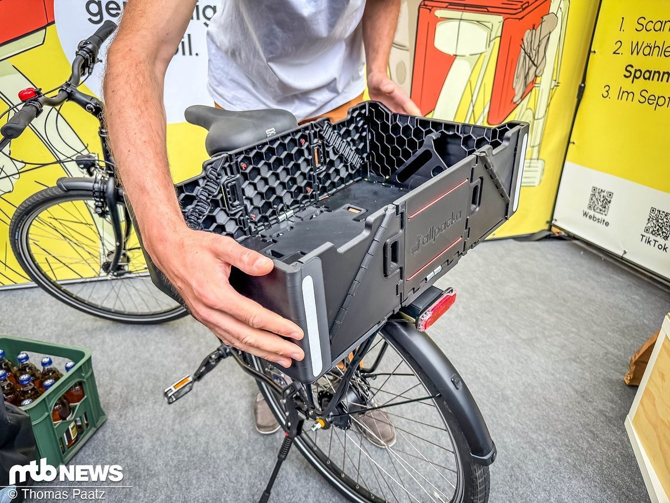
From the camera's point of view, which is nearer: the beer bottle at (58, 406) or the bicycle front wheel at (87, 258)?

The beer bottle

